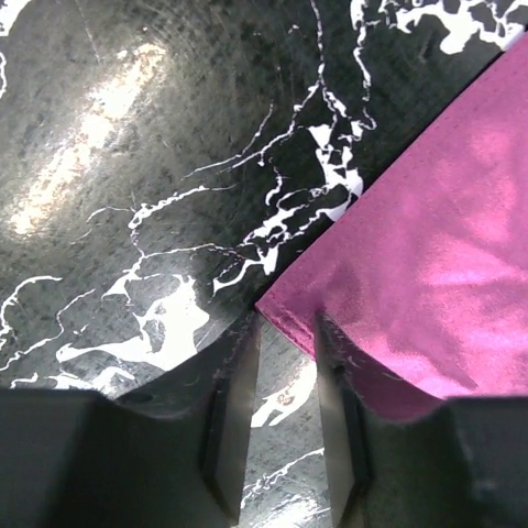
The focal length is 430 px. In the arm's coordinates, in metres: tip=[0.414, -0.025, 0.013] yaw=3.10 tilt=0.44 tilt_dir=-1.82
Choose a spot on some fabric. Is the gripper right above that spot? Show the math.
Fabric: at (481, 272)
Spot straight below the gripper: (284, 319)
Offset right in the image ~ 0.067 m
Offset up in the image ~ 0.018 m
Image right, in the arm's axes = (cos(yaw), sin(yaw)) = (cos(3.10), sin(3.10)) = (-0.999, 0.042)
Image up, in the arm's axes = (-sin(yaw), cos(yaw)) = (-0.042, -0.999)
Move = offset right * image right + offset up * image up = 0.067 * (-0.999, 0.042) + 0.018 * (-0.042, -0.999) = (-0.068, -0.015) m
New position = tip + move = (0.414, -0.025) + (-0.068, -0.015) = (0.346, -0.040) m
Distance to move = sqrt((-0.068)**2 + (-0.015)**2) = 0.070 m
Lined up (within 0.02 m)? 0.070 >= 0.02, so no
